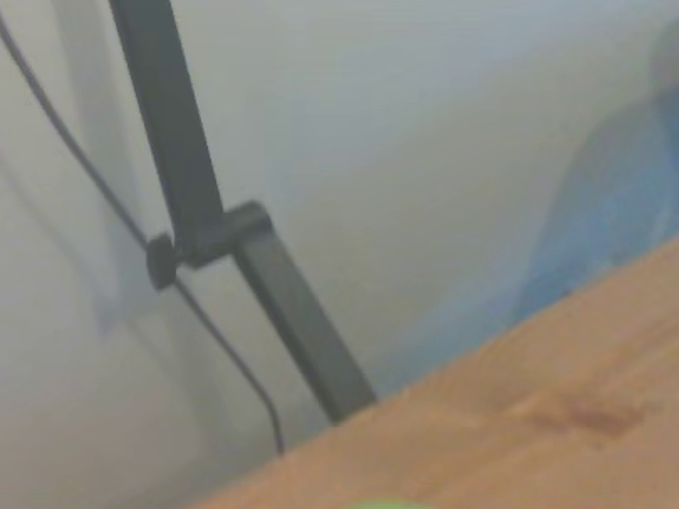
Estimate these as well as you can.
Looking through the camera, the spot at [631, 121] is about 42.5in away.
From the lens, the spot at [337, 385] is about 21.6in away.
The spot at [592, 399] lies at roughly 19.7in from the camera.
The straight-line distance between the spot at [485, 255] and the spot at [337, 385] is 19.9in.
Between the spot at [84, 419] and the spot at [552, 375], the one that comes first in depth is the spot at [552, 375].
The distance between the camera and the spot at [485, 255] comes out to 40.5in.
